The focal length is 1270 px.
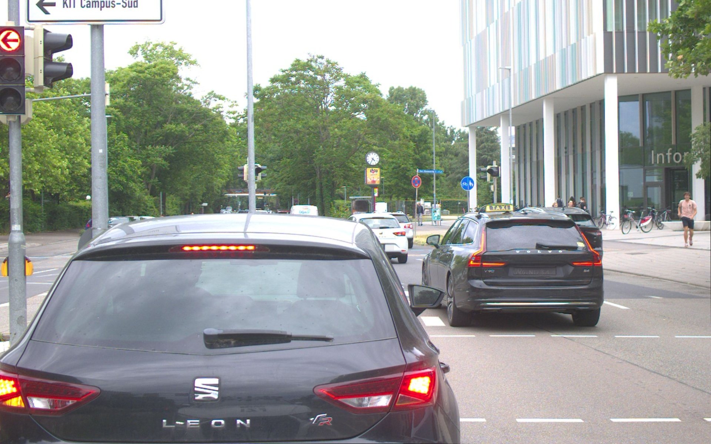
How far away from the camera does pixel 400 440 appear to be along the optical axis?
4237mm

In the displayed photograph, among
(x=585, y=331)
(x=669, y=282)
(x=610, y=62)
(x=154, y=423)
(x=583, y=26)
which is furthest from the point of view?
(x=583, y=26)

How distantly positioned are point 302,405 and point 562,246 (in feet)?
35.3

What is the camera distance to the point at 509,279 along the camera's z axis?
14.5 meters

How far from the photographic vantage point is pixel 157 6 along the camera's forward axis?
52.5 ft

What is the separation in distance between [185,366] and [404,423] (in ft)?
2.43

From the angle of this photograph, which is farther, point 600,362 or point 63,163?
point 63,163

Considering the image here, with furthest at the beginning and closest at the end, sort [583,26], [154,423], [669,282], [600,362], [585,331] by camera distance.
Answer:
[583,26] > [669,282] > [585,331] > [600,362] > [154,423]

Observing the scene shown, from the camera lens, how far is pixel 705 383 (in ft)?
35.5

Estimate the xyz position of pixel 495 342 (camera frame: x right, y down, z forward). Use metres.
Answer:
(1.59, 1.39, 14.19)

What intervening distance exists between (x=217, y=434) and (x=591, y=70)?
6743 cm

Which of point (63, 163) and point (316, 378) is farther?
point (63, 163)

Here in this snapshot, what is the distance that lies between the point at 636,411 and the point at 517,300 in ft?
16.1

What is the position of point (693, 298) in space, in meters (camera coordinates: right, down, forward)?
(5.80, 1.38, 21.62)

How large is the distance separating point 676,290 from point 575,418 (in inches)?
616

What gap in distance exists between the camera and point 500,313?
47.5 feet

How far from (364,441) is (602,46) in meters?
64.9

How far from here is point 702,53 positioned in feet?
73.0

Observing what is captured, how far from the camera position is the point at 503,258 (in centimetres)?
1450

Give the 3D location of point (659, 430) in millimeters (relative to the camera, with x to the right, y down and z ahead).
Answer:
(2072, 1431, 8572)

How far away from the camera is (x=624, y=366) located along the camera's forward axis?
11.9 metres

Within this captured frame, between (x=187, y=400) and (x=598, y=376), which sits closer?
(x=187, y=400)

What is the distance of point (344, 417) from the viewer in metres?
4.12
